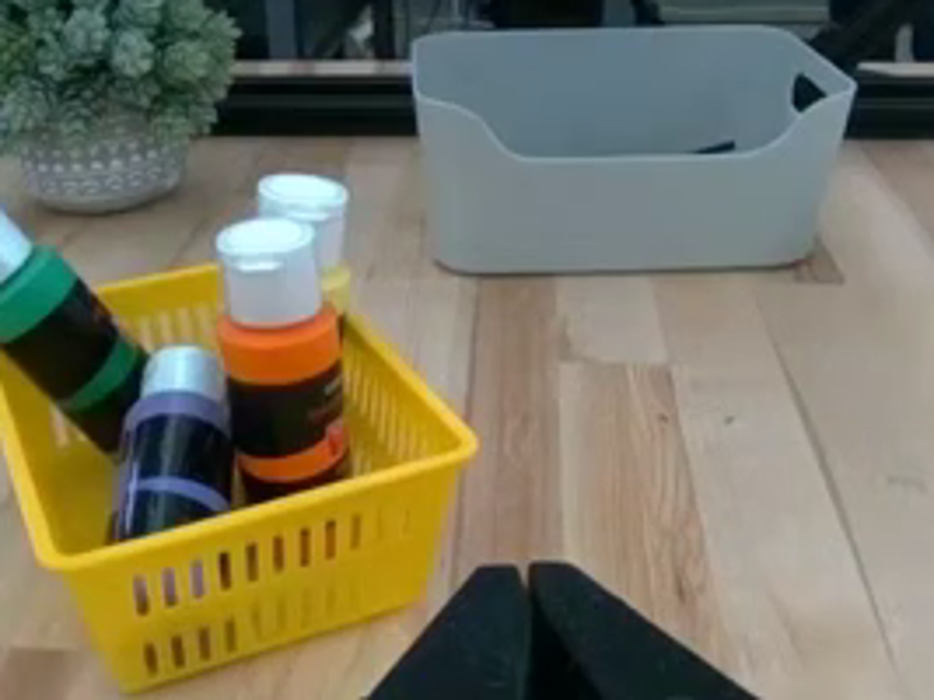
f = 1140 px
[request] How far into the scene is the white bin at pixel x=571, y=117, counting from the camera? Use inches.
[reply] Its depth is about 24.1 inches.
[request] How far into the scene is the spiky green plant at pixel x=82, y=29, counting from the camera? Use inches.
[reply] Its depth is about 20.6 inches.
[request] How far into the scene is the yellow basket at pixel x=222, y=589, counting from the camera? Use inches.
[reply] Its depth is about 11.2 inches.
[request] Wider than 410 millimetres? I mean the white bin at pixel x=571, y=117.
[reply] no
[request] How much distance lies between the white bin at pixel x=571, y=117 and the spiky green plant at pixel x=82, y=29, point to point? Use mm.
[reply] It's about 254 millimetres.
